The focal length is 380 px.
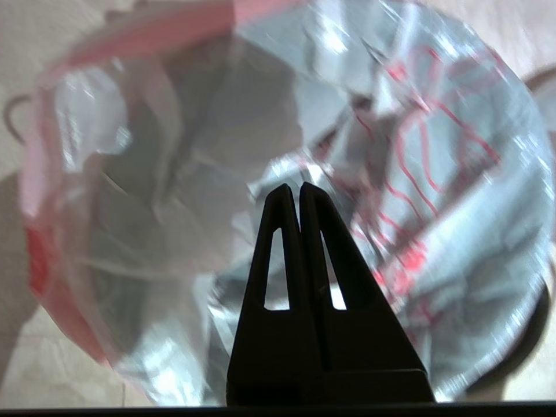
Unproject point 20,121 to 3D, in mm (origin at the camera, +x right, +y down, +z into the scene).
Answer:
(-295, -100, 415)

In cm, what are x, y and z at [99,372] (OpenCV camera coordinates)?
(-25.1, 23.0, 51.1)

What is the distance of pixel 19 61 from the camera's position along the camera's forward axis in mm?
400

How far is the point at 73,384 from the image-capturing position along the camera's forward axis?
1.679ft

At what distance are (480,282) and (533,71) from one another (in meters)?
0.381

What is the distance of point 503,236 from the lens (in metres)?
0.213

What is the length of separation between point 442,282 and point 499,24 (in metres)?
0.380

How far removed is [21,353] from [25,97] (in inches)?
13.26

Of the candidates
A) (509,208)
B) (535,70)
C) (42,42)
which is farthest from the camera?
(535,70)

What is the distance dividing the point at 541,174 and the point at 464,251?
0.059 metres

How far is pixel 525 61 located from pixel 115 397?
70.5 centimetres

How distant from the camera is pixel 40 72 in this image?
0.405 meters

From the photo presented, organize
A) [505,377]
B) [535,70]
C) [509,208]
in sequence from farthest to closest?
[505,377], [535,70], [509,208]

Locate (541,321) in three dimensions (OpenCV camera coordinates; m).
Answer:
(0.399, 0.171, 0.583)

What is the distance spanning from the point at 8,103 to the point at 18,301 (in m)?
0.249

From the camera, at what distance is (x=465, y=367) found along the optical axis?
8.76 inches

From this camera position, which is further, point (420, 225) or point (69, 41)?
point (69, 41)

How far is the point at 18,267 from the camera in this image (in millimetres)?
457

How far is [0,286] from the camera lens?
18.10 inches

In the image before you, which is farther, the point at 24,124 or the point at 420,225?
the point at 24,124

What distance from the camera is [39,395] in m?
0.508

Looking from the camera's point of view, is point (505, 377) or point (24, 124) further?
point (505, 377)

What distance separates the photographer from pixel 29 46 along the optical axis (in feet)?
1.305
